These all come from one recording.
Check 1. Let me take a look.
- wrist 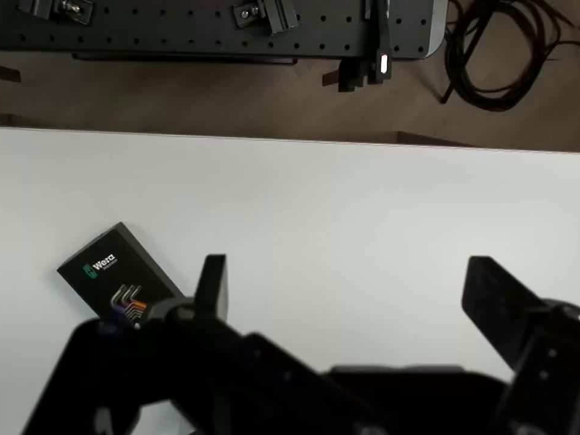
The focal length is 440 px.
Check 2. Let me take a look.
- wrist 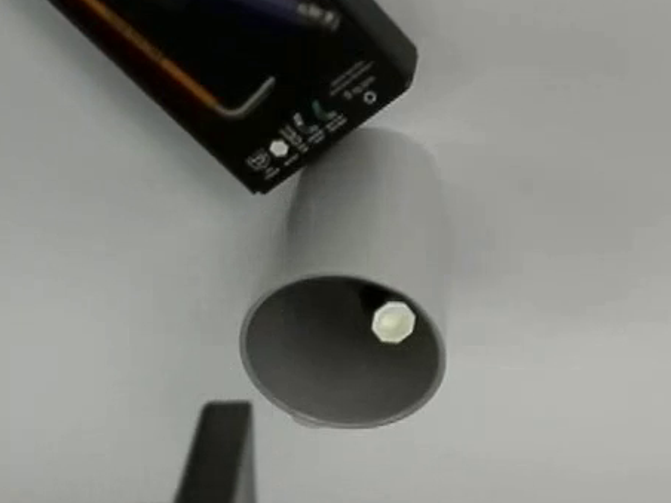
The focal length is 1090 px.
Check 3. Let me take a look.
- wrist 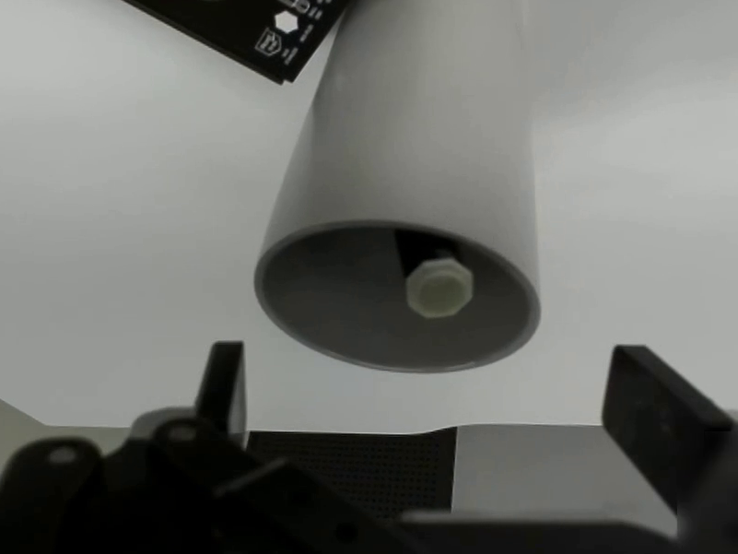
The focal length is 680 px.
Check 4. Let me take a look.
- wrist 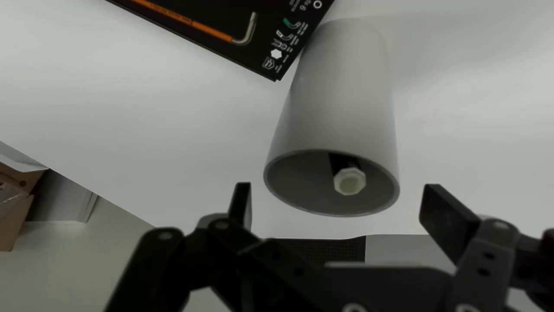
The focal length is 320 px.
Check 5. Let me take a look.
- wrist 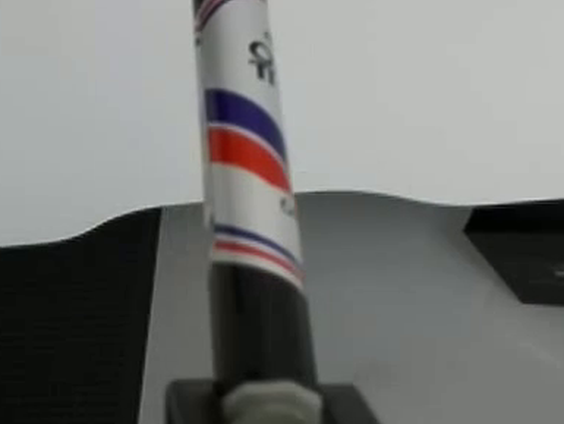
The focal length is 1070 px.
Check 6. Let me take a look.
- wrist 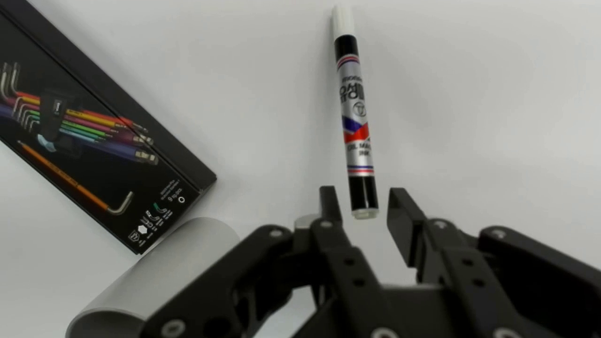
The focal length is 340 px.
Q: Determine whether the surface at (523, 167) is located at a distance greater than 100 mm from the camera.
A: yep
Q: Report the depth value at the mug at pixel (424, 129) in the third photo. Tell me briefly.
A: The camera is 187 mm from the mug at pixel (424, 129) in the third photo.
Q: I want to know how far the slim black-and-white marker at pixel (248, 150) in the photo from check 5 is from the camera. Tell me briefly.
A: Estimated at 187 mm.
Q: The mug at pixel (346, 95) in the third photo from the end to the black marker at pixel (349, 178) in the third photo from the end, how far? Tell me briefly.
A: Looks like 54 mm.
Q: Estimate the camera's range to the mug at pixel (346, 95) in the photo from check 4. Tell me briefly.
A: It's about 187 mm away.
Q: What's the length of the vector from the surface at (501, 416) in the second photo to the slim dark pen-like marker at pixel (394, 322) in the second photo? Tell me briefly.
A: Around 233 mm.
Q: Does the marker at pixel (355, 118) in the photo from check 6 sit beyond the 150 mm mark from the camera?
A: yep
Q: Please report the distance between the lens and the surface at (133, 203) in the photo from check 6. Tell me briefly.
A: Approximately 284 mm.
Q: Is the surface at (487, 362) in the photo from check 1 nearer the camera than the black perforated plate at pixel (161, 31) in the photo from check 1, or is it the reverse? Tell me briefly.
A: Should be the black perforated plate at pixel (161, 31) in the photo from check 1.
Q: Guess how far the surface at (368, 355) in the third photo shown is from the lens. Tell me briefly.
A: Estimated at 234 mm.
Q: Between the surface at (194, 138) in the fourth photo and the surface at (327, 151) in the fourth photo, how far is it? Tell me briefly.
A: About 283 mm apart.
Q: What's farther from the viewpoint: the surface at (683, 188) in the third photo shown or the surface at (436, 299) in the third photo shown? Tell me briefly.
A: The surface at (683, 188) in the third photo shown is deeper.
